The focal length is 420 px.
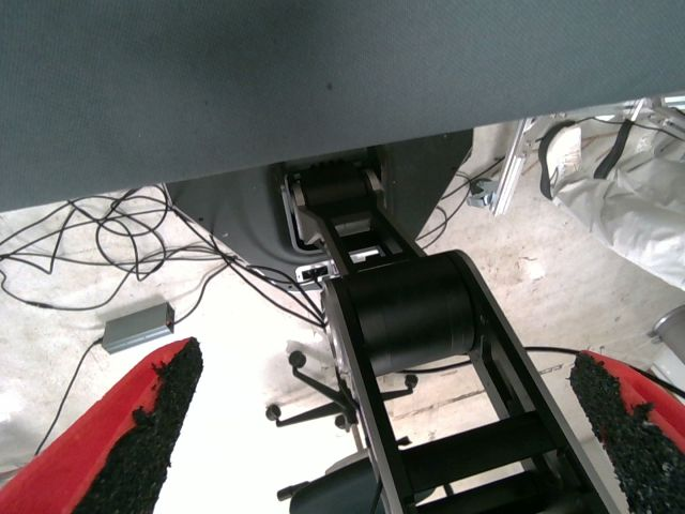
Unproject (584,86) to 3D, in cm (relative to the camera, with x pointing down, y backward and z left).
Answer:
(-6.5, -15.3, -8.7)

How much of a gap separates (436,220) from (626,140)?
647 mm

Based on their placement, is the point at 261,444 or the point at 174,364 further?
the point at 261,444

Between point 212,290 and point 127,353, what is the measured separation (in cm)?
39.8

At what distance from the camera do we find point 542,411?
1.186ft

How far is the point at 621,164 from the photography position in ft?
4.302

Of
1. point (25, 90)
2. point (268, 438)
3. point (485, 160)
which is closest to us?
point (25, 90)

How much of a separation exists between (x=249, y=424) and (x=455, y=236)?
1.260 metres

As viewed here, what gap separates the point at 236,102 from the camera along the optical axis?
125mm

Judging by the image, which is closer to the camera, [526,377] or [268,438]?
[526,377]

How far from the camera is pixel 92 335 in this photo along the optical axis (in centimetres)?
133.3

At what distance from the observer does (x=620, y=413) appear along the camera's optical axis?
80 mm

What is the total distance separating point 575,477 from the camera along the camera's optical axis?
1.102 ft

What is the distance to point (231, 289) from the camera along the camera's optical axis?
4.464 ft

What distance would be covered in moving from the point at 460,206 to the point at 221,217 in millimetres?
841

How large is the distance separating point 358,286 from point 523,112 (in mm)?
319

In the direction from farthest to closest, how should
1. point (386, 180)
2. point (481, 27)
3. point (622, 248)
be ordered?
point (622, 248), point (386, 180), point (481, 27)

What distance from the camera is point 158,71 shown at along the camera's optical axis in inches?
4.49

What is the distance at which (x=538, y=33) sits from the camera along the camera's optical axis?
0.136 m

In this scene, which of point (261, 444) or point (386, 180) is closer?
point (386, 180)

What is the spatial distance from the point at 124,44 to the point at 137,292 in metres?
1.312

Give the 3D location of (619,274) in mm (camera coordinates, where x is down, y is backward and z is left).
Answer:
(61, -1898, -1240)

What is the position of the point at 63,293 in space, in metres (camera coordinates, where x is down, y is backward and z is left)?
(0.095, -1.204, 0.836)
